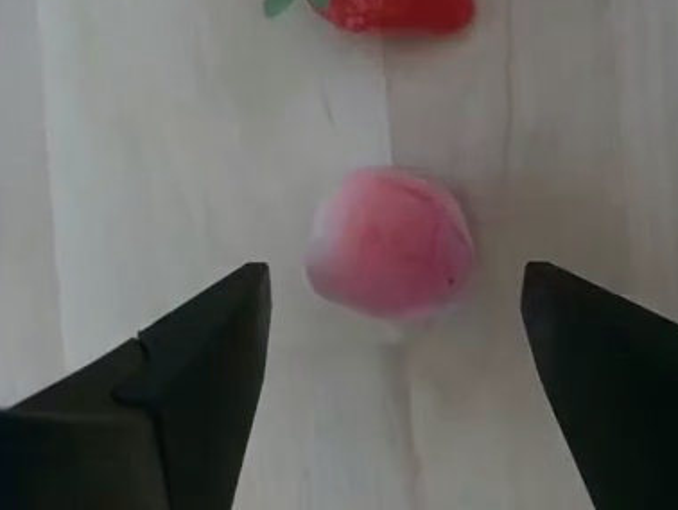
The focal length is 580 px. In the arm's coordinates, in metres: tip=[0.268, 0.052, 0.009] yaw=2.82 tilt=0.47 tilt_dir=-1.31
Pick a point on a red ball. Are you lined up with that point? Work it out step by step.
Red ball: pixel (391, 248)
Where the gripper would land: (401, 293)
Gap right in the picture ≈ -0.001 m
Gap up in the picture ≈ 0.008 m
Picture right, in the arm's axes = (cos(yaw), sin(yaw)) = (cos(2.82), sin(2.82)) = (-0.949, 0.316)
Picture up, in the arm's axes = (-sin(yaw), cos(yaw)) = (-0.316, -0.949)
Move = gap right × picture right + gap up × picture up = -0.001 × (-0.949, 0.316) + 0.008 × (-0.316, -0.949) = (-0.002, -0.008) m
New position = tip + move = (0.268, 0.052) + (-0.002, -0.008) = (0.266, 0.044) m
Distance to move = √((-0.002)² + (-0.008)²) = 0.008 m
Lined up (within 0.02 m)? 0.008 < 0.02, so yes
